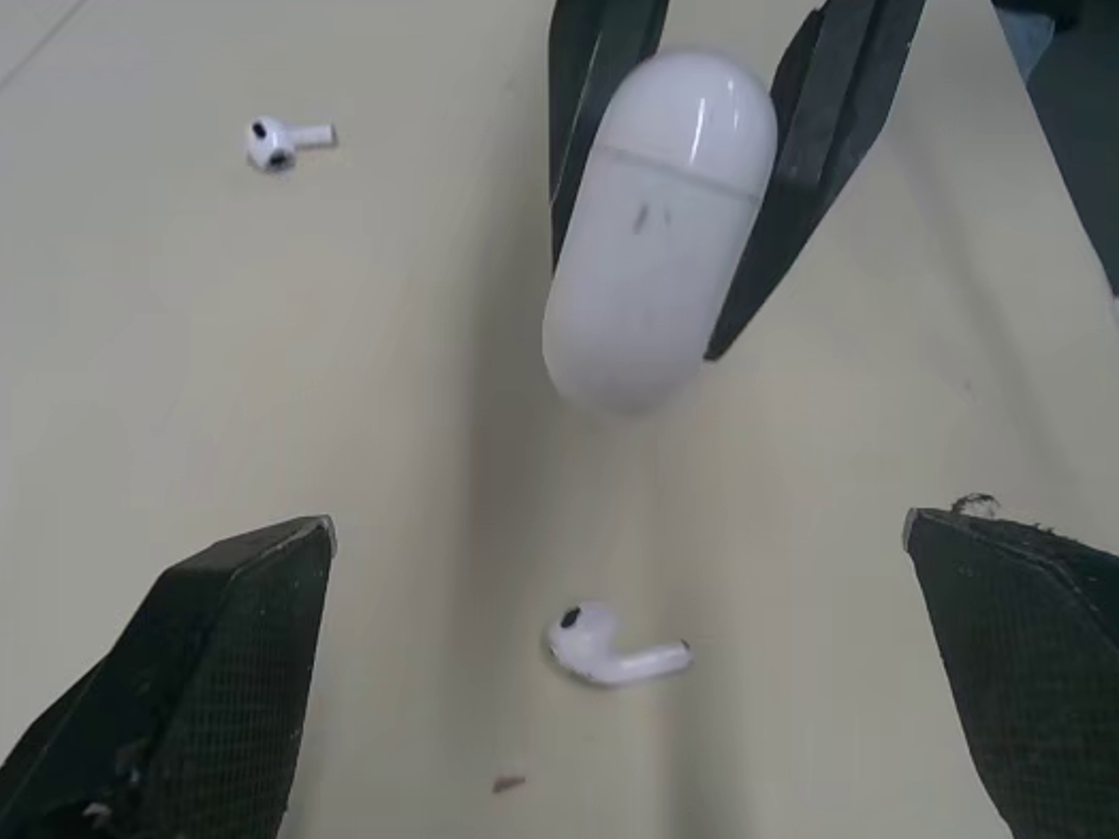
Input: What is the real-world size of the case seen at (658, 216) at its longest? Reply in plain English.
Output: Based on the photo, the length of the case seen at (658, 216) is estimated at 40 millimeters.
